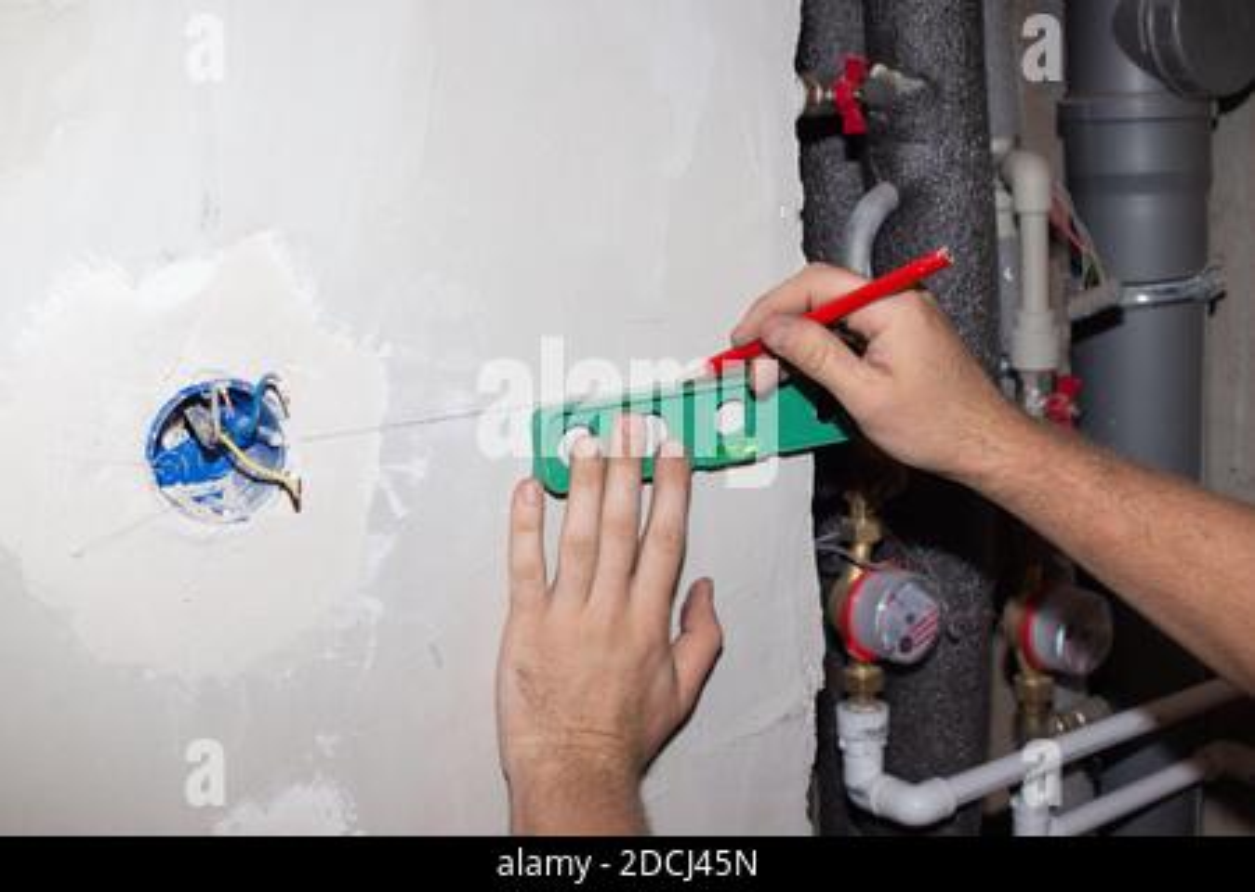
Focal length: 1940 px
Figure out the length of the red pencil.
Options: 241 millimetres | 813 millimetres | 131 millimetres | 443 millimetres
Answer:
131 millimetres
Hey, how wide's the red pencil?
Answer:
8 millimetres
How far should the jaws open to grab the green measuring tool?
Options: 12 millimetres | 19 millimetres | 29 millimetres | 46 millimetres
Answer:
46 millimetres
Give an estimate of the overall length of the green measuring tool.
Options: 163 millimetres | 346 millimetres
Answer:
163 millimetres
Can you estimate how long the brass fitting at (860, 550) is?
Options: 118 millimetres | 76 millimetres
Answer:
76 millimetres
